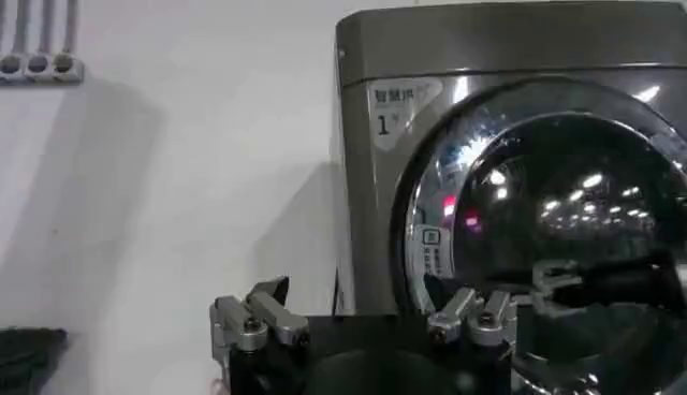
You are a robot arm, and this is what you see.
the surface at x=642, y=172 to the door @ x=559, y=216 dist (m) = 0.158
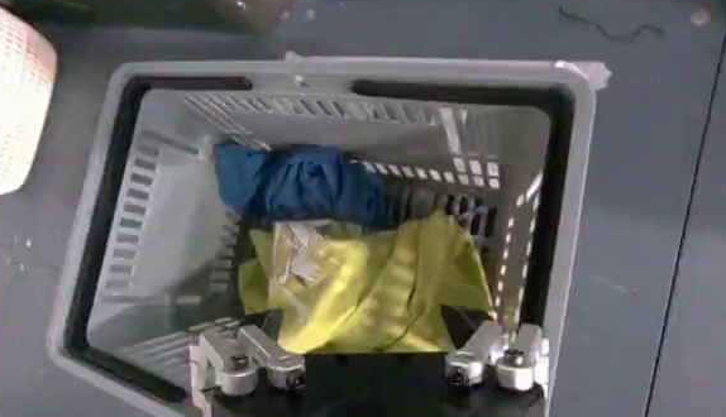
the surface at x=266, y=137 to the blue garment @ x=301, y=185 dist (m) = 0.071
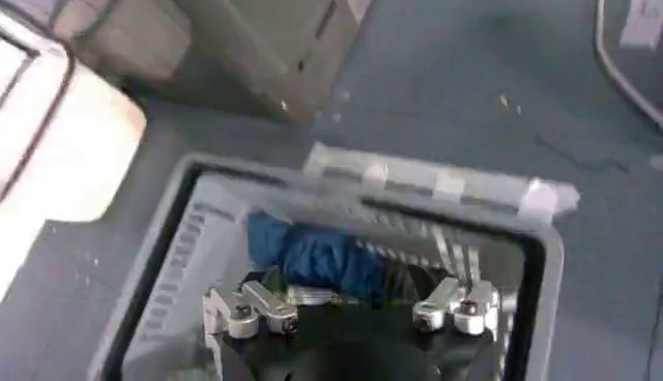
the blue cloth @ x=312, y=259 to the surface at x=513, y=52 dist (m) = 0.469
